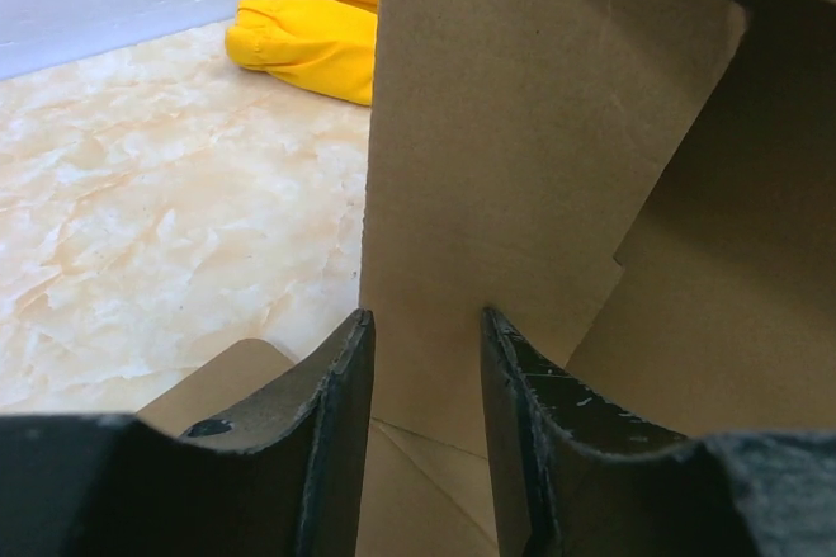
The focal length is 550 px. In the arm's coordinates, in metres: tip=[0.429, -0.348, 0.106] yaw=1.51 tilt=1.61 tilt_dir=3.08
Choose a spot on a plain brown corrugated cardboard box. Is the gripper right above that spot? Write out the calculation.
Plain brown corrugated cardboard box: pixel (736, 287)
Going straight down, the gripper lands at: (416, 398)
Error right in the image ≈ 0.076 m
Error up in the image ≈ -0.001 m
Image right, in the arm's axes = (cos(yaw), sin(yaw)) = (cos(1.51), sin(1.51)) = (0.061, 0.998)
Image up, in the arm's axes = (-sin(yaw), cos(yaw)) = (-0.998, 0.061)
Move = error right × image right + error up × image up = 0.076 × (0.061, 0.998) + (-0.001) × (-0.998, 0.061) = (0.006, 0.076) m
New position = tip + move = (0.429, -0.348) + (0.006, 0.076) = (0.435, -0.272) m
Length of the move = √(0.006² + 0.076²) = 0.076 m
Lined up (within 0.02 m)? 0.076 ≥ 0.02, so no
